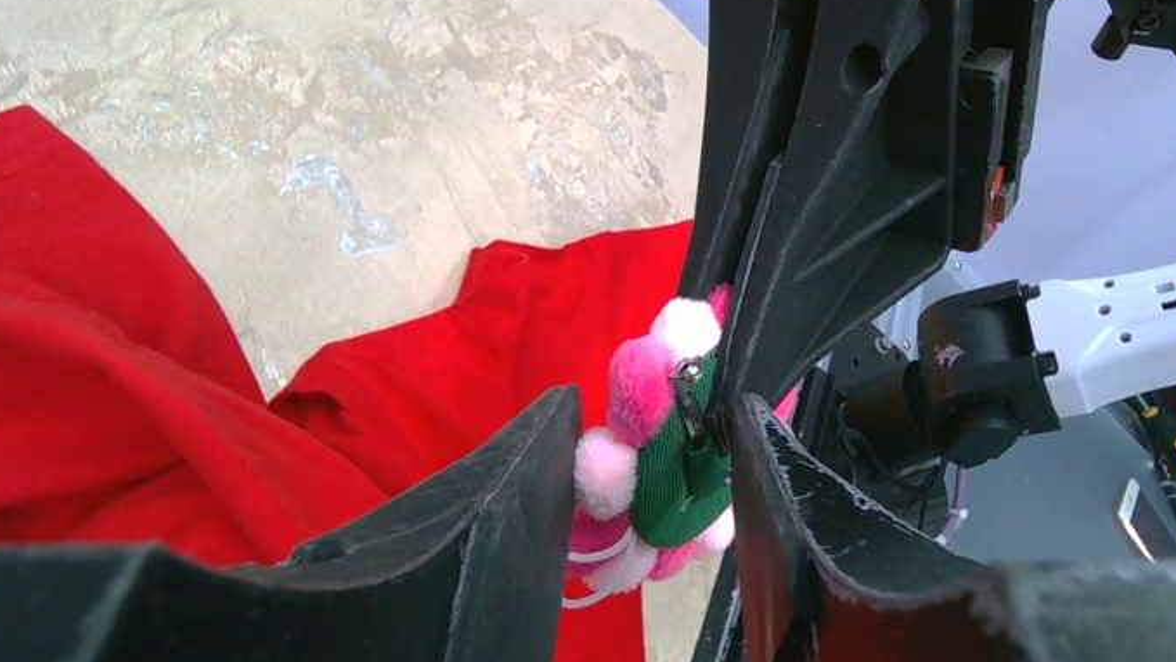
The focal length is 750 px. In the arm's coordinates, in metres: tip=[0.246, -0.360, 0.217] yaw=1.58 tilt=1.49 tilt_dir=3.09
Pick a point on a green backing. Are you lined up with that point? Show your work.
Green backing: at (671, 489)
Where the gripper would land if it went straight down: (655, 405)
Gap right in the picture ≈ 0.009 m
Gap up in the picture ≈ -0.013 m
Picture right, in the arm's axes = (cos(yaw), sin(yaw)) = (cos(1.58), sin(1.58)) = (-0.009, 1.000)
Picture up, in the arm's axes = (-sin(yaw), cos(yaw)) = (-1.000, -0.009)
Move = gap right × picture right + gap up × picture up = 0.009 × (-0.009, 1.000) + (-0.013) × (-1.000, -0.009) = (0.013, 0.009) m
Goal = tip + move = (0.246, -0.360) + (0.013, 0.009) = (0.259, -0.351) m
Length of the move = √(0.013² + 0.009²) = 0.016 m
Lined up (within 0.02 m)? 0.016 < 0.02, so yes
